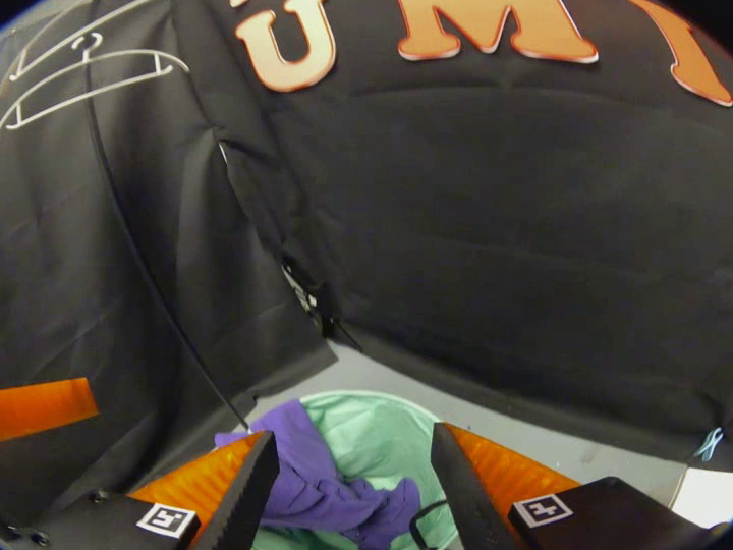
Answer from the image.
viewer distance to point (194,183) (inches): 37
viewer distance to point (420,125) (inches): 24
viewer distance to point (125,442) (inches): 32
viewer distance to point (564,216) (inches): 22
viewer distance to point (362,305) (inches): 42
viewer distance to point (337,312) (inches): 45
